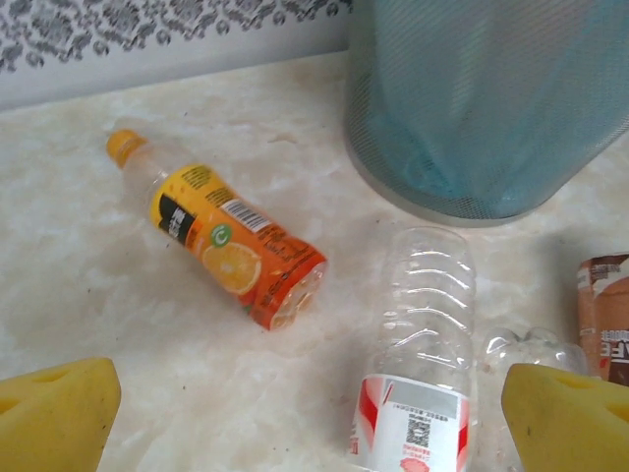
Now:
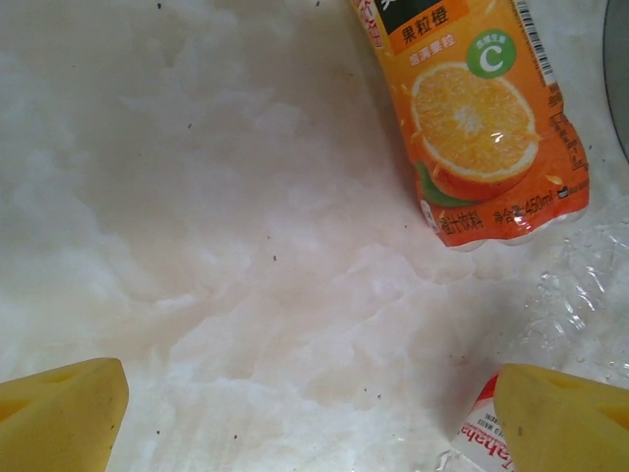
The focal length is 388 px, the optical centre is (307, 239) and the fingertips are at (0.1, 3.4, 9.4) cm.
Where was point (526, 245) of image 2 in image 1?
[356, 302]
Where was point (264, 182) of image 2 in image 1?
[165, 348]
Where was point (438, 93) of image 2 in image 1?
[212, 262]
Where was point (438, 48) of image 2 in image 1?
[201, 244]
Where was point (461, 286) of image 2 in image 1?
[318, 350]
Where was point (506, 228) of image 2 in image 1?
[270, 307]
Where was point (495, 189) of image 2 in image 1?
[253, 292]
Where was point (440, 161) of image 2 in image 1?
[233, 291]
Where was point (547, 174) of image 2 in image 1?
[271, 272]
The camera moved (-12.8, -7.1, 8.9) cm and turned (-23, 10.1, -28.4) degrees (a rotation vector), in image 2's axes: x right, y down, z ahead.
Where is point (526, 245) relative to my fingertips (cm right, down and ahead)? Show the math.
Same point in image 1: (356, 302)
Lens distortion: small
Corrected for the turn = (356, 302) rotated by (23, -10.1, 28.4) degrees = (292, 149)
Parallax in x = 292 - 526 = -234 px
Pixels from centre = 292 - 307 = -15 px
Depth = (focal length * move right - pixels from centre * move ahead) / parallax = (388 * (-12.8) - (-15) * 8.9) / (-234) = (-4966.4 - (-133.5)) / (-234) = -4832.9 / (-234) = 20.7 cm
Right of the camera = (x - centre x) * depth / focal length = (526 - 307) * 20.7 / 388 = 11.7 cm
Down from the camera = (y - centre y) * depth / focal length = (245 - 239) * 20.7 / 388 = 0.3 cm
Offset = (right, down, depth) - fingertips = (11.7, 0.3, 20.7) - (0.1, 3.4, 9.4) = (11.6, -3.1, 11.3) cm
Between the fingers? no
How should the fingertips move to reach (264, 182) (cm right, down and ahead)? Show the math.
Same point in image 1: (165, 348)
Lens distortion: small
Corrected for the turn = (165, 348) rotated by (23, -10.1, 28.4) degrees = (82, 91)
Parallax in x = 82 - 264 = -182 px
Pixels from centre = 82 - 307 = -225 px
Depth = (focal length * move right - pixels from centre * move ahead) / parallax = (388 * (-12.8) - (-225) * 8.9) / (-182) = (-4966.4 - (-2002.5)) / (-182) = -2963.9 / (-182) = 16.3 cm
Right of the camera = (x - centre x) * depth / focal length = (264 - 307) * 16.3 / 388 = -1.8 cm
Down from the camera = (y - centre y) * depth / focal length = (182 - 239) * 16.3 / 388 = -2.4 cm
Offset = (right, down, depth) - fingertips = (-1.8, -2.4, 16.3) - (0.1, 3.4, 9.4) = (-1.9, -5.8, 6.9) cm
Between the fingers? no
